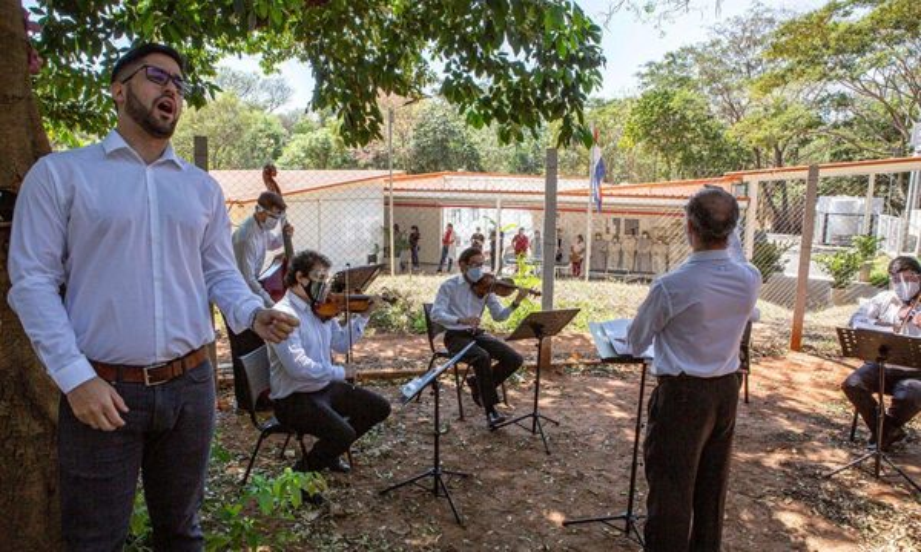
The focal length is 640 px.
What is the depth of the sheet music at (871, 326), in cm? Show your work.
Edges: (849, 323), (893, 327)
Real size ≈ 34.2 cm
Size in the image = √((893 - 849)² + (327 - 323)²) = 44 px
Distance = focal length × real size / size in the image = 640 × 34.2 / 44 = 497.5 cm
